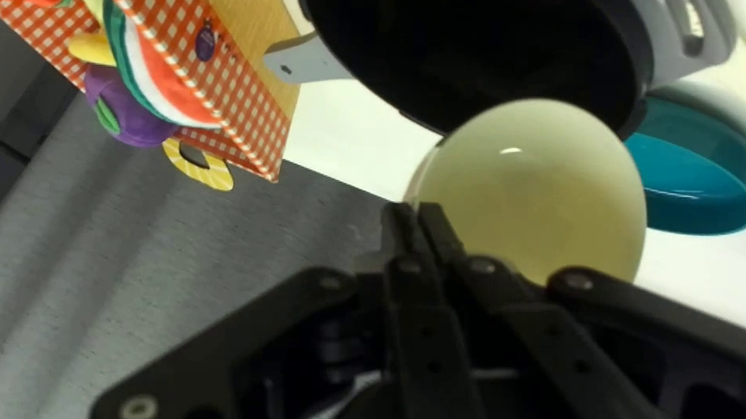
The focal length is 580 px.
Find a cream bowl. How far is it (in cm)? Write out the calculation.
Position in the image: (545, 188)
Endpoints: (439, 144), (644, 234)
Apparent size = √((644 - 439)² + (234 - 144)²) = 224 px
Real size ≈ 6.9 cm
Depth = focal length · real size / apparent size = 580 · 6.9 / 224 = 17.9 cm
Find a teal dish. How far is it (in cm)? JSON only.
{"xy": [703, 188], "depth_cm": 31.7}
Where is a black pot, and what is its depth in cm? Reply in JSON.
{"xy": [427, 38], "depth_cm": 24.3}
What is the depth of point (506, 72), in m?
0.235
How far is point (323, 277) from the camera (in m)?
0.120
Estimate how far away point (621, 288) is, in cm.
11.8
